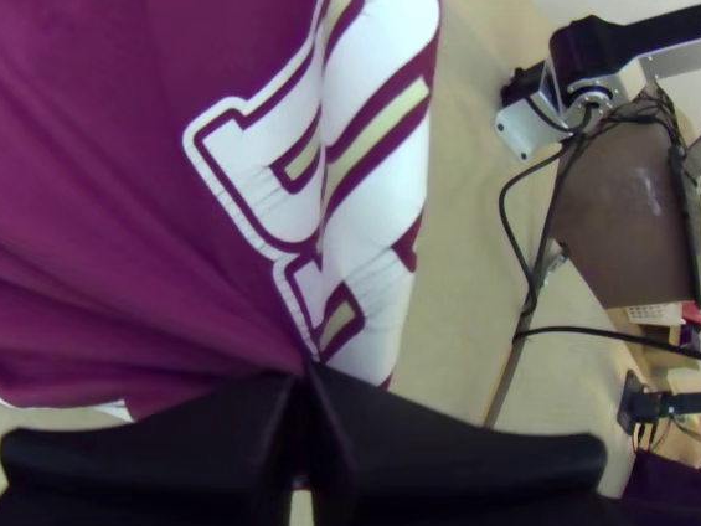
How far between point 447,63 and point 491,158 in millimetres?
98

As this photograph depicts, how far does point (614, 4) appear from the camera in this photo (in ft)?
1.58

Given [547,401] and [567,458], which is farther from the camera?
[547,401]

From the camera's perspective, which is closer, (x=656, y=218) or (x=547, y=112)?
(x=547, y=112)

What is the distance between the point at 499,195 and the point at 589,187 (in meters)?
0.55

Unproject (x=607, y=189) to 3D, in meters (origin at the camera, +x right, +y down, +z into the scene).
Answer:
(0.522, -0.145, 0.744)

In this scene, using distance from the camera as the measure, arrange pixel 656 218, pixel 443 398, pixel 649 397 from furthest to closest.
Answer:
pixel 656 218, pixel 649 397, pixel 443 398

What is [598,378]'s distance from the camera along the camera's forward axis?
448mm

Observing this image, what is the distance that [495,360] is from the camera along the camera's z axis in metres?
0.34

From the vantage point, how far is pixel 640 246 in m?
0.71

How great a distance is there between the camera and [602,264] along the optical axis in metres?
0.78

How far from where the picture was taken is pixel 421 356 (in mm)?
303

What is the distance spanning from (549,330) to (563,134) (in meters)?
0.19

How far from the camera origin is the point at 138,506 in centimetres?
3.8

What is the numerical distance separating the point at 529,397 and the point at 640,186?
580mm

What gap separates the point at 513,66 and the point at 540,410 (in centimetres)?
37.1

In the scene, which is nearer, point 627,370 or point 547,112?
point 547,112

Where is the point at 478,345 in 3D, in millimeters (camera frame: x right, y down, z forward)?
(105, 67, 336)

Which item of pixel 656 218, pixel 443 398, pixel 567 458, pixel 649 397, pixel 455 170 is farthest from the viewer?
pixel 656 218

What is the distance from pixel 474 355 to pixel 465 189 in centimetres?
13.7

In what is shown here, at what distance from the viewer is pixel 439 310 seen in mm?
317

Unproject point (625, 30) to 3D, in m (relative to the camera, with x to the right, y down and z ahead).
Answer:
(0.257, -0.206, 0.285)

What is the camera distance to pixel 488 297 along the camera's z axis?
34.8cm
